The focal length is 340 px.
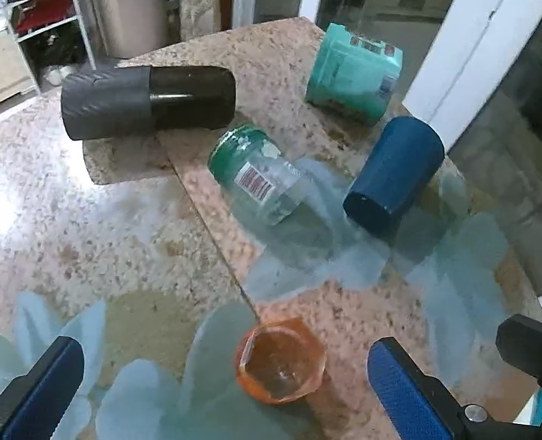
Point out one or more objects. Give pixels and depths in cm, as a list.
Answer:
- teal tub (352, 72): 33.7 cm
- green lid (227, 151): 28.9 cm
- black-and-grey flask (150, 101): 30.1 cm
- small orange cup (282, 361): 27.1 cm
- dark blue cup (393, 176): 30.4 cm

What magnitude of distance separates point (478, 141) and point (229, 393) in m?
1.412

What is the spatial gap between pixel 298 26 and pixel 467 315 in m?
0.487

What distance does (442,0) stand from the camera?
195.3 centimetres

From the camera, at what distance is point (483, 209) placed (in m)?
0.386

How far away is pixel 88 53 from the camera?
1314 mm

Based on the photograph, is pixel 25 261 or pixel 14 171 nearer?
pixel 25 261

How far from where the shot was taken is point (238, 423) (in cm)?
24.2

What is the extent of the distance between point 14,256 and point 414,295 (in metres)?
0.409

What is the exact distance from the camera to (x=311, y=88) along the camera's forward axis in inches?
14.40

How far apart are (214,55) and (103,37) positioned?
4.455 feet

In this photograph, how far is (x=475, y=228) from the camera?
37.0 centimetres

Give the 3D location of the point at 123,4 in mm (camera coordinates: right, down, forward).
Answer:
(-616, -979, 1185)

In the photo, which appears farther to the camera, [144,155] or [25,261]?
[144,155]

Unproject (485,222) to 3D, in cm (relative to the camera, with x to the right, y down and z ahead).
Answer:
(27.8, -0.1, 37.7)

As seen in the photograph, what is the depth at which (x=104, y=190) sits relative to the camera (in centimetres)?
31.9

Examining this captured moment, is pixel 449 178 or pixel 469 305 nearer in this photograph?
pixel 469 305

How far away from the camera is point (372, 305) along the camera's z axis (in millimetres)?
306
